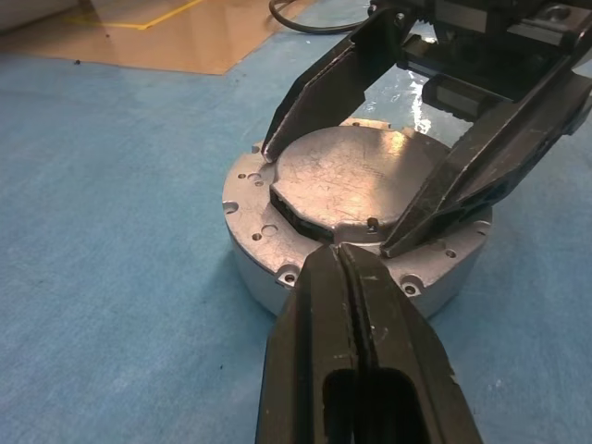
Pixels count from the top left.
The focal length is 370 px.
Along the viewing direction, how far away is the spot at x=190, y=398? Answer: 0.114m.
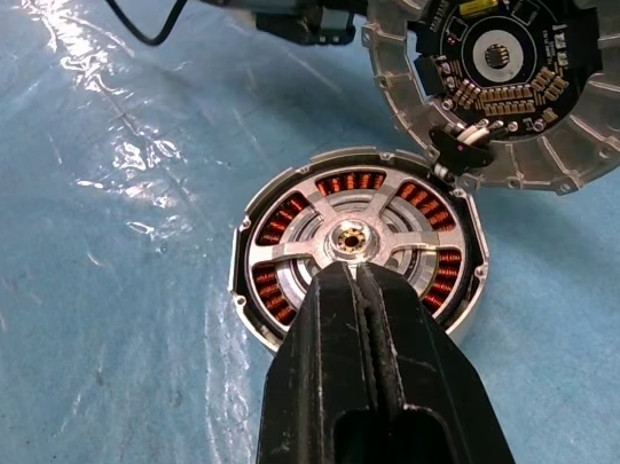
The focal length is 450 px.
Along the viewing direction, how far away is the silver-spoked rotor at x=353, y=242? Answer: 0.168m.
